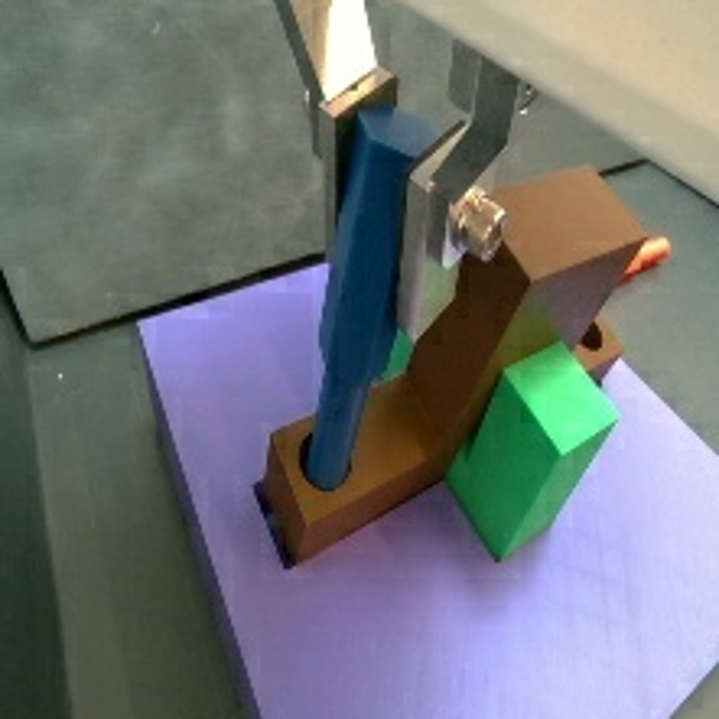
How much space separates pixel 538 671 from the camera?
0.17 metres

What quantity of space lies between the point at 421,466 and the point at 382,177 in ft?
0.33

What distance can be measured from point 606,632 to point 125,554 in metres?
0.21

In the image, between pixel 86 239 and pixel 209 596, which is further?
pixel 86 239

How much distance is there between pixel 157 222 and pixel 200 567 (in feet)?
0.62

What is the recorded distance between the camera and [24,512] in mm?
232

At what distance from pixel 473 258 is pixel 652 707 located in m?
0.13

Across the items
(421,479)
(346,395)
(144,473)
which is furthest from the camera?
(144,473)

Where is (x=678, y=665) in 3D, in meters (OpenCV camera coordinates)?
(0.115, 0.083, 0.182)

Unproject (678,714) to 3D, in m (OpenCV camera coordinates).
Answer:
(0.143, 0.120, 0.226)

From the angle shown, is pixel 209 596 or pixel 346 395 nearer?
pixel 346 395

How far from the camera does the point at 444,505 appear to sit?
0.21 metres

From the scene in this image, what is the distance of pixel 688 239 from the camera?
19.57 inches

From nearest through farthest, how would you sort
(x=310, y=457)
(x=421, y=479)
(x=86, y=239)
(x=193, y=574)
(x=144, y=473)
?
1. (x=310, y=457)
2. (x=421, y=479)
3. (x=193, y=574)
4. (x=144, y=473)
5. (x=86, y=239)

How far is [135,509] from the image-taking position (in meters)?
0.26

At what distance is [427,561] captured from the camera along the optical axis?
0.20 metres

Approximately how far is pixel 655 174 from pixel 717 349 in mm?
252

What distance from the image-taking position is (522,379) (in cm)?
18.0

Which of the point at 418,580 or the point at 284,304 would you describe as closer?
the point at 418,580

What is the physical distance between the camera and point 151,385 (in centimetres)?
26.0

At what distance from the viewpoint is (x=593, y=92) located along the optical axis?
6.6 cm

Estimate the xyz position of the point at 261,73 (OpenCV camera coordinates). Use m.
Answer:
(-0.073, -0.160, 0.381)

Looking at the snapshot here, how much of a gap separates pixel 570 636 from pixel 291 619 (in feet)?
0.33
